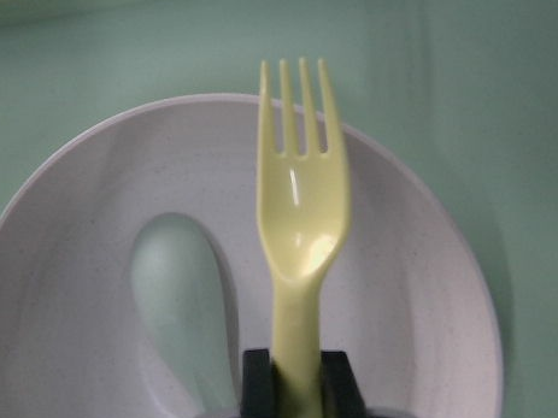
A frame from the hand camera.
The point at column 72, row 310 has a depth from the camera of 22.6 centimetres.
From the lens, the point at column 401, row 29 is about 21.9 centimetres away.
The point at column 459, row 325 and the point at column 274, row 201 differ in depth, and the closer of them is the point at column 274, row 201.
